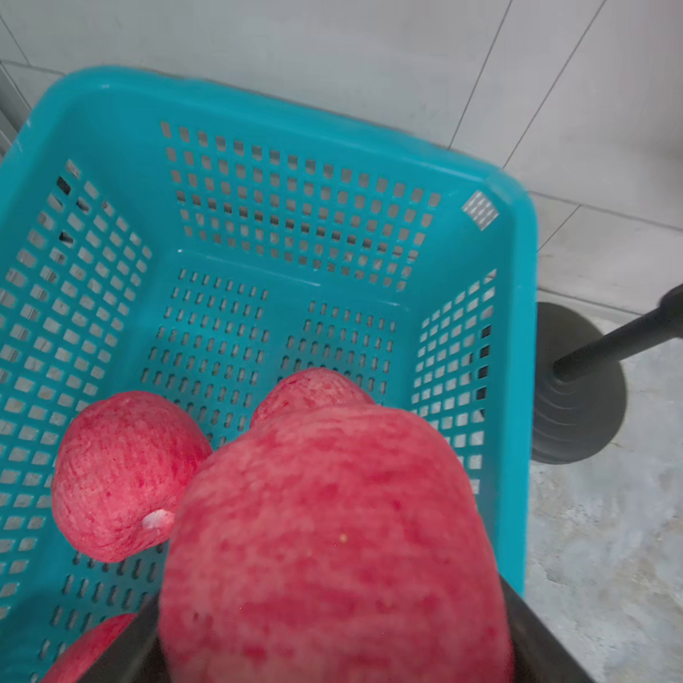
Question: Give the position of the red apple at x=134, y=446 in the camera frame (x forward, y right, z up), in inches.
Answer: (7.1, -3.8, -1.6)

